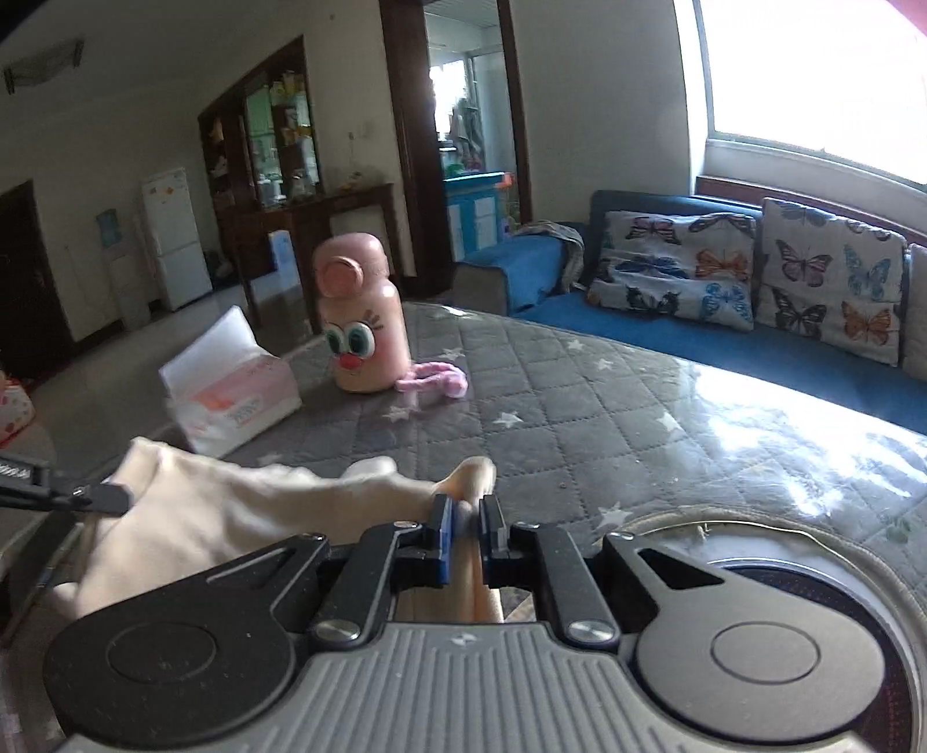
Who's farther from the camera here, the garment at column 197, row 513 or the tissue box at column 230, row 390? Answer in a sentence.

Seen from the camera, of the garment at column 197, row 513 and the tissue box at column 230, row 390 the further one is the tissue box.

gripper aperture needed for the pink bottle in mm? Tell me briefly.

In reality, the pink bottle is 78 mm wide.

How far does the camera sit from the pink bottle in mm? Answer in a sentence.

The estimated depth of the pink bottle from the camera is 381 mm.

